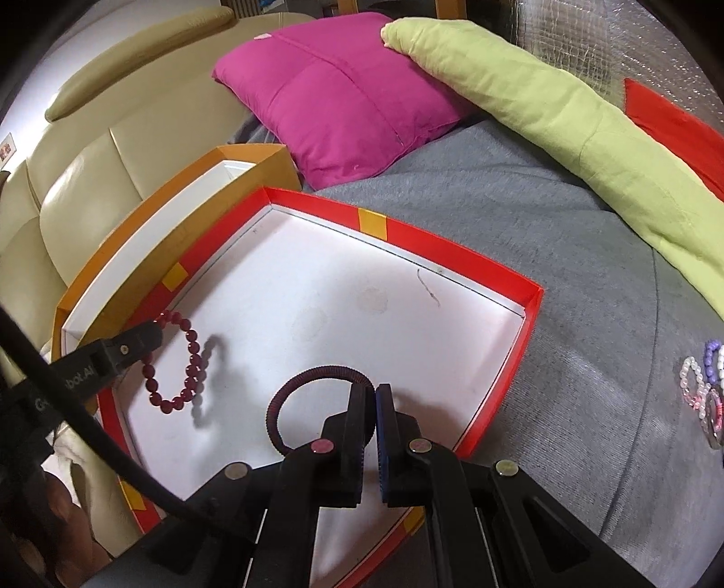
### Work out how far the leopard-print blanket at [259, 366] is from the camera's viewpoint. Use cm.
Not visible

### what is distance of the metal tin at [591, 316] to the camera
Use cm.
No metal tin in view

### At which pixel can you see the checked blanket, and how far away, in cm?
Checked blanket not found

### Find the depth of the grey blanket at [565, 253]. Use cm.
~18.9 cm

